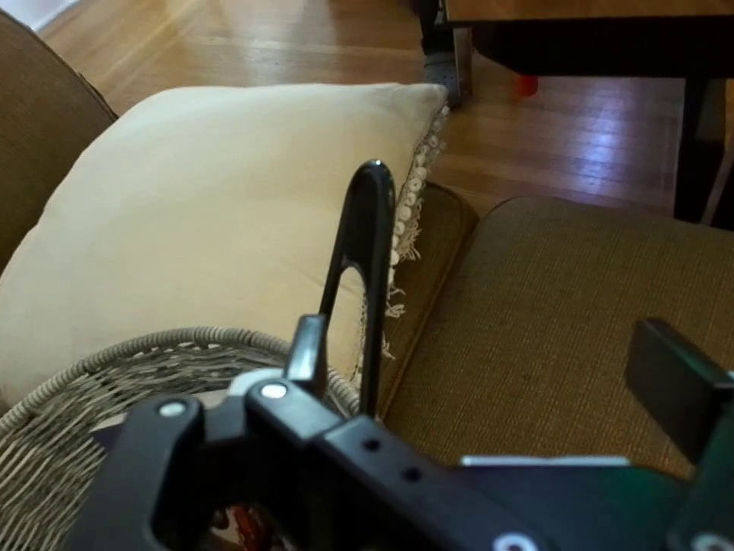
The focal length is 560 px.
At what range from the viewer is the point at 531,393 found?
505 mm

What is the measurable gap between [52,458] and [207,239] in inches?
8.82

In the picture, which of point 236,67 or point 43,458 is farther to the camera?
point 236,67

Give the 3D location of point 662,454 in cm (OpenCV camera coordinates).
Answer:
(23.5, 14.3, 44.6)

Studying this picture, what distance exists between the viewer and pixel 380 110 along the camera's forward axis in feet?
1.949

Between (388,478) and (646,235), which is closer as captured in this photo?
(388,478)

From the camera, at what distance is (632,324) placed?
0.514 m

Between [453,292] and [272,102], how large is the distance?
0.918 feet

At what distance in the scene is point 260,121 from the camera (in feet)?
1.894

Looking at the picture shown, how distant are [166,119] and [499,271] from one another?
1.323 ft

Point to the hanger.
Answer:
(370, 241)

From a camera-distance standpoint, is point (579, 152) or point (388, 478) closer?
point (388, 478)

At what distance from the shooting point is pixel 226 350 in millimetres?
310

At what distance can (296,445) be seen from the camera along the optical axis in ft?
0.316

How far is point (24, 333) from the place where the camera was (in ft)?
1.756

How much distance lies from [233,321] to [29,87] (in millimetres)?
528

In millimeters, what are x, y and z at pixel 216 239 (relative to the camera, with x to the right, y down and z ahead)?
(-133, -32, 499)

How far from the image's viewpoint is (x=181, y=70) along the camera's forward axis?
79.28 inches
